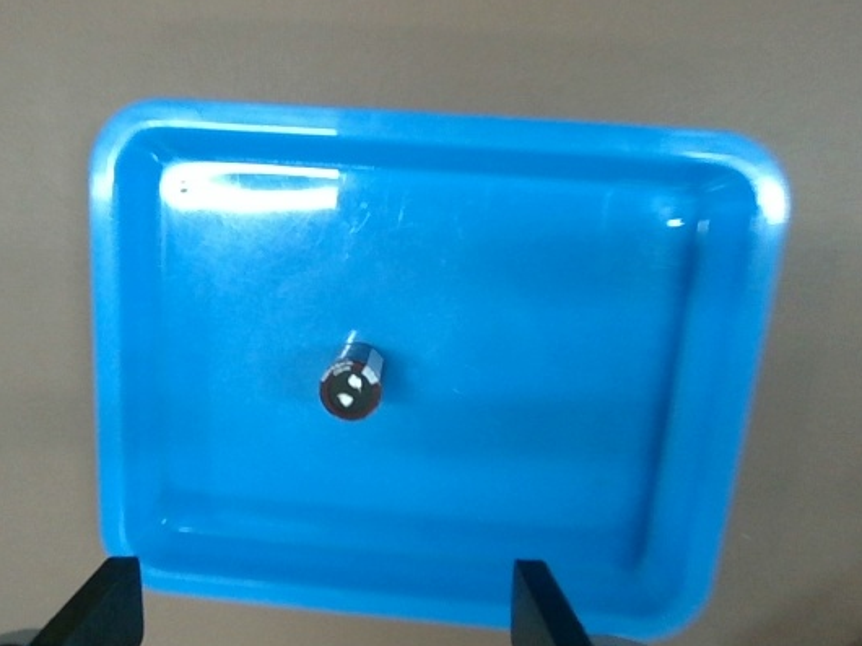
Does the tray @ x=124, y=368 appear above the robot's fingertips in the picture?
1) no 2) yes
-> 2) yes
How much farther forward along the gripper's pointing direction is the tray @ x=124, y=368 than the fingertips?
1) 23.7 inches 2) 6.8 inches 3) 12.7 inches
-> 2) 6.8 inches
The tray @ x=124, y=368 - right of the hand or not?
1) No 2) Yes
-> 1) No
